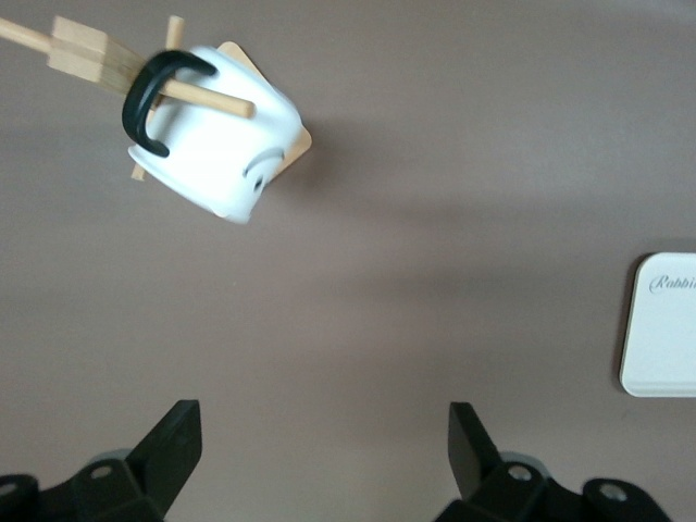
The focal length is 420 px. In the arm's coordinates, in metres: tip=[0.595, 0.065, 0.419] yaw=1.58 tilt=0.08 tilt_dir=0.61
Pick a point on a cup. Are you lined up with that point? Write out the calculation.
Cup: pixel (223, 136)
Going straight down, the gripper lands at: (329, 264)
Offset right in the image ≈ -0.062 m
Offset up in the image ≈ 0.128 m
Image right, in the arm's axes = (cos(yaw), sin(yaw)) = (cos(1.58), sin(1.58)) = (-0.009, 1.000)
Image up, in the arm's axes = (-sin(yaw), cos(yaw)) = (-1.000, -0.009)
Move = offset right × image right + offset up × image up = -0.062 × (-0.009, 1.000) + 0.128 × (-1.000, -0.009) = (-0.127, -0.063) m
Goal = tip + move = (0.595, 0.065) + (-0.127, -0.063) = (0.468, 0.002) m
Length of the move = √((-0.127)² + (-0.063)²) = 0.142 m
Lined up (within 0.02 m)? 0.142 ≥ 0.02, so no
